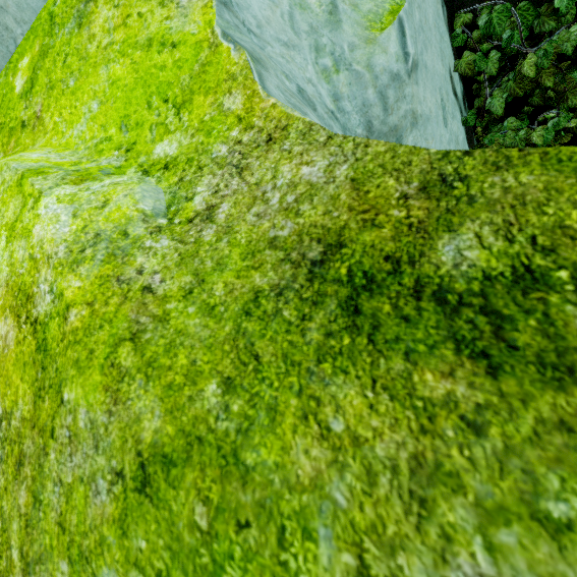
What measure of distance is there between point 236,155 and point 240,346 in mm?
653

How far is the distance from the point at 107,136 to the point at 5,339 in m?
0.97

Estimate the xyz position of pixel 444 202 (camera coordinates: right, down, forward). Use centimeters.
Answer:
(29, -16, 61)

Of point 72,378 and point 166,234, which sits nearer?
point 72,378

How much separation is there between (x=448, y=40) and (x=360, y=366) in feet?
11.1

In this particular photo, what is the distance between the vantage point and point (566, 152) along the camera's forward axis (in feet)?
1.83

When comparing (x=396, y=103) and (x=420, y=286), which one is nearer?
(x=420, y=286)

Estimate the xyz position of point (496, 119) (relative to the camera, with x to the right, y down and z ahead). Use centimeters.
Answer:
(184, -149, 294)

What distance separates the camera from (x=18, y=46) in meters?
2.36

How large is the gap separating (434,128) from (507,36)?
97 cm

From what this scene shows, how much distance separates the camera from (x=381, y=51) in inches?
72.7

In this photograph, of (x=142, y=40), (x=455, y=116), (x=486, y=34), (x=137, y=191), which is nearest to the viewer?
(x=137, y=191)

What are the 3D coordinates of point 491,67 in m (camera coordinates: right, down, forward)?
(1.58, -1.72, 2.61)

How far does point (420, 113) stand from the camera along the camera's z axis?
2.11 metres

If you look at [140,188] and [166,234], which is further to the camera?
[140,188]

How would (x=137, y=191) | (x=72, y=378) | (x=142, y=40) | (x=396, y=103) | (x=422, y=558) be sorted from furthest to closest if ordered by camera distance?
(x=396, y=103)
(x=142, y=40)
(x=137, y=191)
(x=72, y=378)
(x=422, y=558)

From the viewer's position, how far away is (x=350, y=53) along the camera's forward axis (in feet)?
6.03

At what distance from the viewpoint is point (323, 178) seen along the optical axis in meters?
0.78

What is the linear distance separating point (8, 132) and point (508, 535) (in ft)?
9.75

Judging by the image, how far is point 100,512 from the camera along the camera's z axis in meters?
0.59

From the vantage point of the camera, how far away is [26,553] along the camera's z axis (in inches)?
28.0

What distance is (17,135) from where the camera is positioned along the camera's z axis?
1989mm

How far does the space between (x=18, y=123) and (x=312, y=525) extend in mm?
2699
